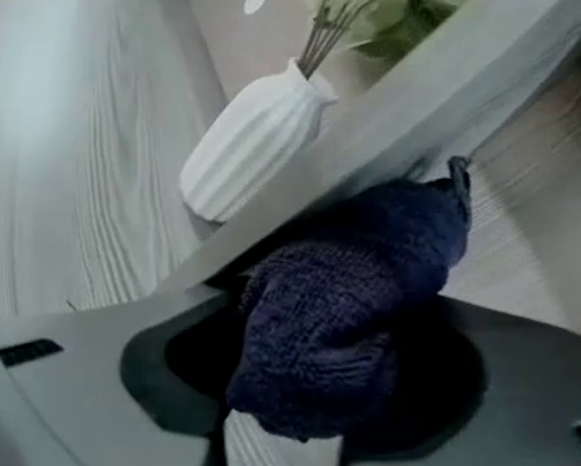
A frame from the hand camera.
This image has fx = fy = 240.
I'd like the distance from the camera to pixel x=250, y=150. In inches, please. Close to 4.8 inches.
Point to the cloth, then give the depth in inches. x=356, y=267, 2.9 inches
What's the depth to pixel x=179, y=17 (inches)? Approximately 10.6 inches.
